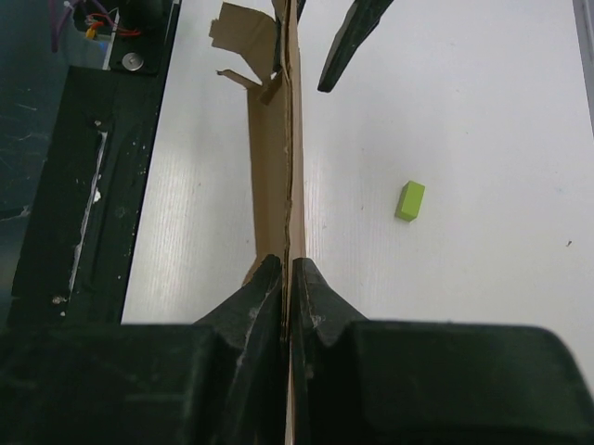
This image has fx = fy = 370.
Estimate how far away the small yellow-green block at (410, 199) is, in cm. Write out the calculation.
Actual span ≈ 5.5 cm
Edges: (405, 220), (415, 183)
Apparent span = √((415 - 405)² + (220 - 183)²) = 38 px
Depth = focal length · actual span / apparent span = 370 · 5.5 / 38 = 53.6 cm
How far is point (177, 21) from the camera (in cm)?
56.7
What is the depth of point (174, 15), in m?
0.57
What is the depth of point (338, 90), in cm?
56.7
